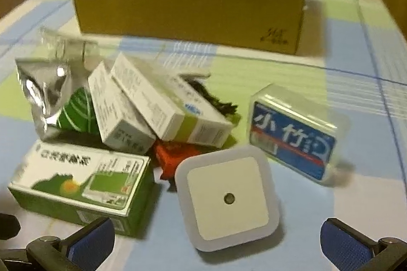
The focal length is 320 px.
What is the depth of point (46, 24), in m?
0.495
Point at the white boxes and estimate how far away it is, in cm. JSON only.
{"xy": [150, 101], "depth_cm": 25.5}
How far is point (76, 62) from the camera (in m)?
0.361
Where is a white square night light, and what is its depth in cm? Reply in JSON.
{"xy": [229, 199], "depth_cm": 20.7}
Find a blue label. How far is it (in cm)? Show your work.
Position in the image: (295, 139)
Edge pixels: (250, 123), (329, 160)
Size in pixels = sqrt((329 - 250)**2 + (160 - 123)**2) = 87 px
Real size ~ 7.3 cm
Depth = focal length * real size / size in pixels = 320 * 7.3 / 87 = 26.9 cm
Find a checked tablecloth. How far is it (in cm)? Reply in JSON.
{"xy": [367, 114], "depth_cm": 32.9}
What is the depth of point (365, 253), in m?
0.089
